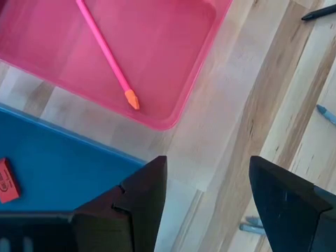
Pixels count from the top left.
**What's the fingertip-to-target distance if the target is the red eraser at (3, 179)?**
Roughly 27.7 centimetres.

